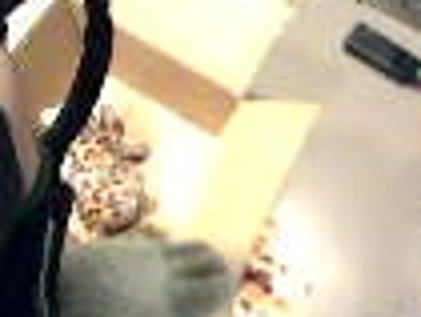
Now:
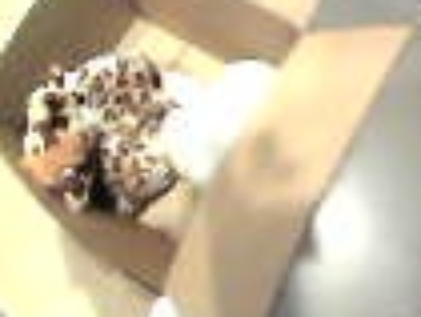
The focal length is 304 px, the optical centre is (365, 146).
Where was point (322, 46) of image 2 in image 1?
[254, 111]
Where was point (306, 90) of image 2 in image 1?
[244, 150]
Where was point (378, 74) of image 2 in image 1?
[296, 141]
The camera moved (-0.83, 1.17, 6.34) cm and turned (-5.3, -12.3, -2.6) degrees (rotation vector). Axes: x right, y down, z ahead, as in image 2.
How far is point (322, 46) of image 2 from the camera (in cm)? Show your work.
Same point in image 1: (254, 111)
Lens distortion: too large to triangulate
Depth by eye ≈ 19.6 cm
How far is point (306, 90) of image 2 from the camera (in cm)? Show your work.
Same point in image 1: (244, 150)
Lens distortion: too large to triangulate
Depth by eye ≈ 17.8 cm
